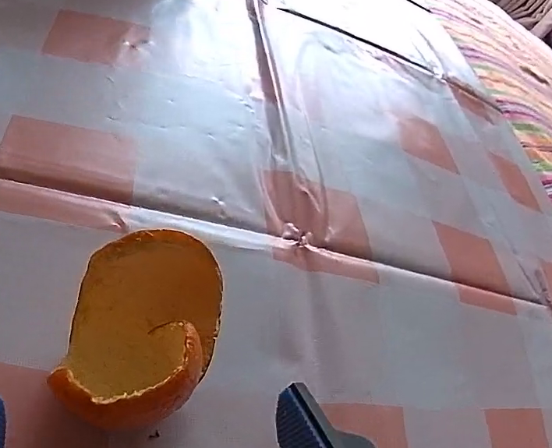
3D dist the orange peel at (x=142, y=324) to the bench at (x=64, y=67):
157 mm
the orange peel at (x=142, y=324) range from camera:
117 mm
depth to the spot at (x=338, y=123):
286 mm
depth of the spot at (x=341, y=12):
441 mm
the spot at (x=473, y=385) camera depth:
206 mm
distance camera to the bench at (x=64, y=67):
212 mm
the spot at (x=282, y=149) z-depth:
242 mm
